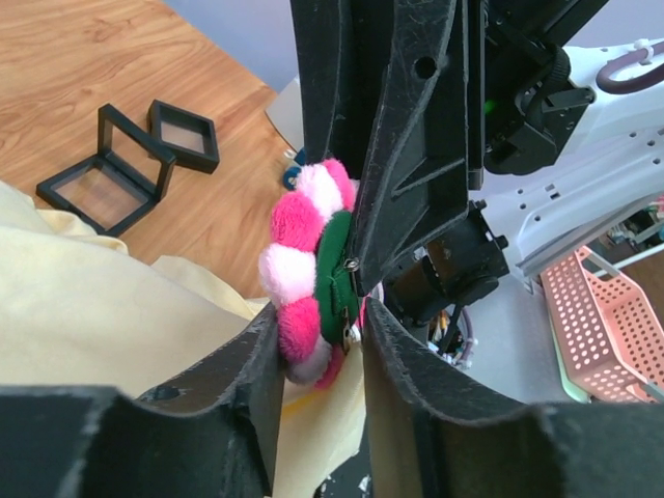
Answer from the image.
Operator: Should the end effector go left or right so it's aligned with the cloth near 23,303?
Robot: left
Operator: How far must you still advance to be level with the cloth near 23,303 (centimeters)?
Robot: approximately 2.4 cm
